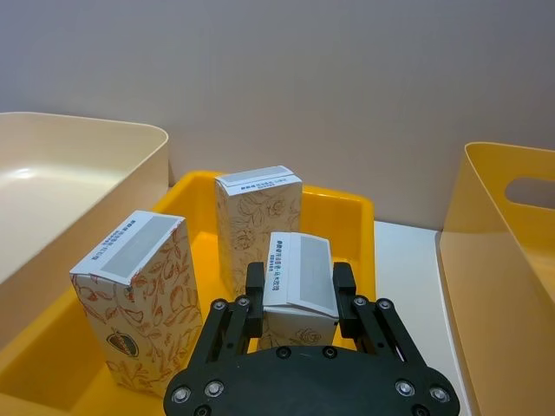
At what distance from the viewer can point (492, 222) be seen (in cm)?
22.1

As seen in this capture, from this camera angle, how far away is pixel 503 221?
0.673 ft

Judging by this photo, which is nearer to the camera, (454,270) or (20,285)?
(20,285)

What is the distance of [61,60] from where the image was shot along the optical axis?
0.401 metres

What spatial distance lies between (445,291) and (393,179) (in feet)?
0.445

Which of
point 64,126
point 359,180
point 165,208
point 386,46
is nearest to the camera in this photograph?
point 165,208

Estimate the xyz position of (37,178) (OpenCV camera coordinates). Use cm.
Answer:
(-31.6, -3.8, 44.2)

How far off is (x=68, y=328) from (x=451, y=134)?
36.8 cm

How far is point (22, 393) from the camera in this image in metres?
0.164

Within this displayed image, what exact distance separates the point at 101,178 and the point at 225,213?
27.9cm

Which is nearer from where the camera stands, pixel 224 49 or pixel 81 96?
pixel 224 49

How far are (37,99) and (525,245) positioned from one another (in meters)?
0.610

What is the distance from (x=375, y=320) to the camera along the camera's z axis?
14.3 cm

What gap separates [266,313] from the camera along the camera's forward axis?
15.3 centimetres

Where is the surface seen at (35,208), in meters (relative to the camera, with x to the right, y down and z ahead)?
(-0.280, 0.001, 0.389)

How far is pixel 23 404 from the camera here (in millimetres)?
143

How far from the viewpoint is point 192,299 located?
9.25 inches

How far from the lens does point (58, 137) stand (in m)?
0.438

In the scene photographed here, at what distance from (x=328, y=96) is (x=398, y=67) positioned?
2.88 inches

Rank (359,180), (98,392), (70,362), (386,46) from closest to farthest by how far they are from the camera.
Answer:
(70,362), (98,392), (386,46), (359,180)

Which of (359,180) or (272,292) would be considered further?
(359,180)

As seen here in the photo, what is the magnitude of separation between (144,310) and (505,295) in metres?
0.201

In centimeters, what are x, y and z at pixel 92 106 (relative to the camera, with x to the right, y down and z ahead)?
(-23.4, -12.8, 42.4)
